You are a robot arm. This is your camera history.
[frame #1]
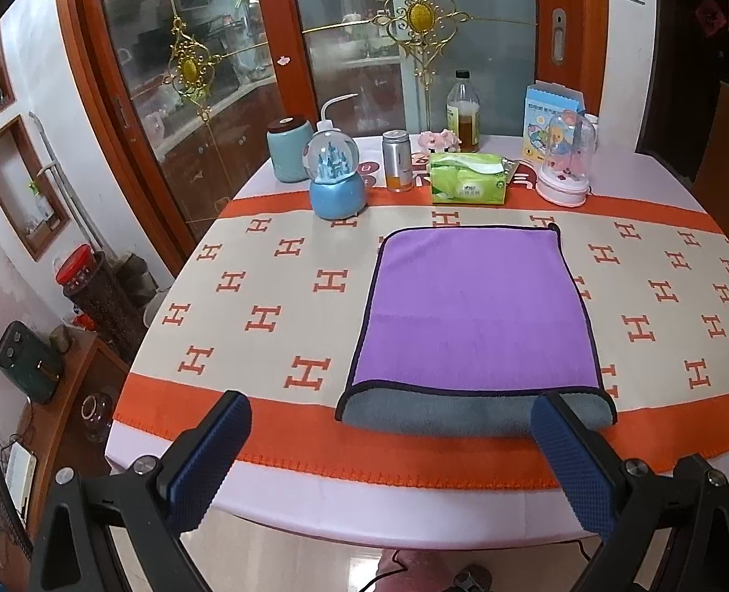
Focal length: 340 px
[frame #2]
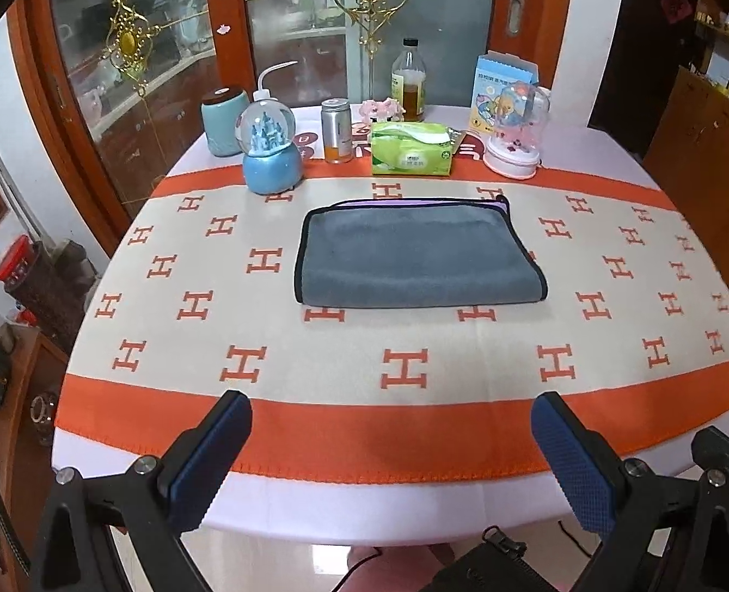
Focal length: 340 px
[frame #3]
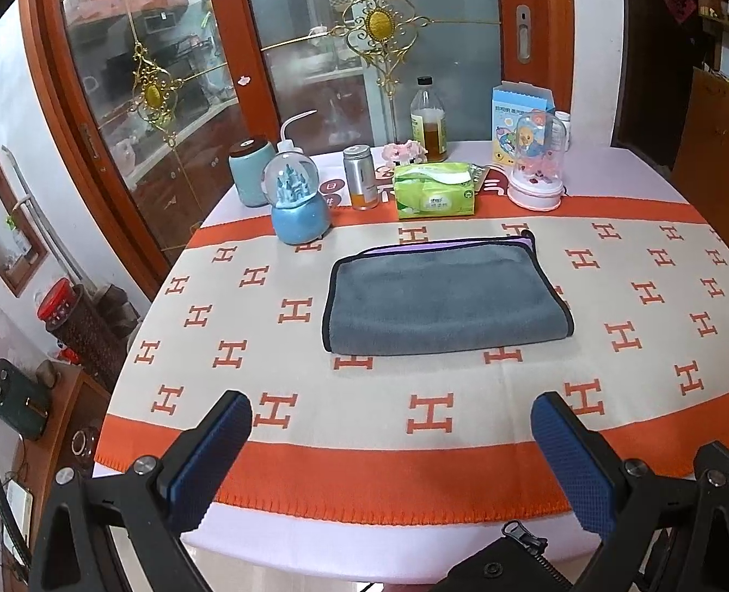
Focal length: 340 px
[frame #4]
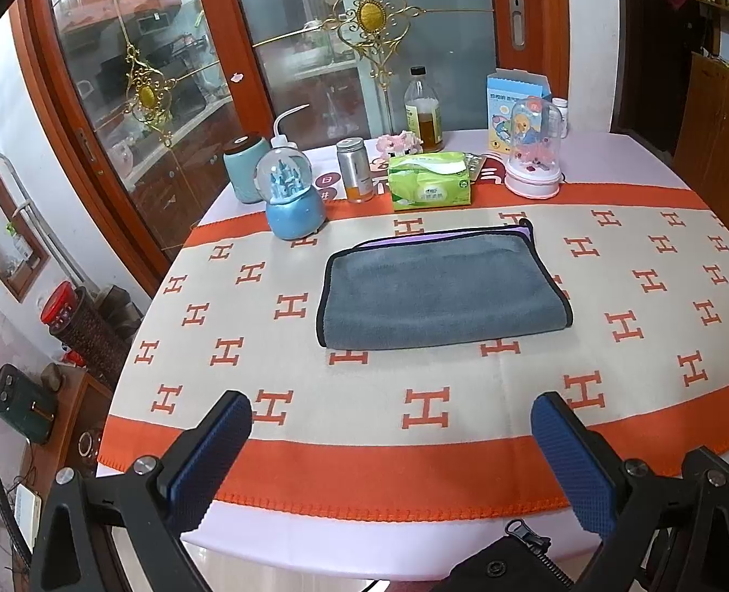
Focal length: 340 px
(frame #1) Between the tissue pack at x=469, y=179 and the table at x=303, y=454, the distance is 0.48m.
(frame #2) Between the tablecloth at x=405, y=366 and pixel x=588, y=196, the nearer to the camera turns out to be the tablecloth at x=405, y=366.
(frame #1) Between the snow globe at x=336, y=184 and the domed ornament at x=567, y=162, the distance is 0.42m.
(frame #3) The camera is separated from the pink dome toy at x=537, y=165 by 0.49m.
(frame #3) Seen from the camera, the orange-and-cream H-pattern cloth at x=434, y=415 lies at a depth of 0.33m.
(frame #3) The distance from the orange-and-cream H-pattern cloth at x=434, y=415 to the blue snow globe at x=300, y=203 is 0.38m.
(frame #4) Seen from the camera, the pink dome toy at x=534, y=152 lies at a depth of 0.48m.
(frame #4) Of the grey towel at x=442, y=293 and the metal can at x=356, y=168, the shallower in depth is the grey towel.
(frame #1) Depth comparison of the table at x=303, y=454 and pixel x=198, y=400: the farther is pixel x=198, y=400.
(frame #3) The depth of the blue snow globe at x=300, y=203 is 0.52m.
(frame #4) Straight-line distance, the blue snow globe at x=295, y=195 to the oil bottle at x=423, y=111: 0.34m.
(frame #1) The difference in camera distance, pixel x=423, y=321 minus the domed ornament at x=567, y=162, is -0.08m.
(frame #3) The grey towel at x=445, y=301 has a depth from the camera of 0.41m.
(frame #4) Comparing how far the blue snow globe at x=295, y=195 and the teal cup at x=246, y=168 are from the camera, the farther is the teal cup.
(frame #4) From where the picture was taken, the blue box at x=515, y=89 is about 0.52m away.
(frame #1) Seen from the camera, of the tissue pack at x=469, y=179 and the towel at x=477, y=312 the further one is the tissue pack.
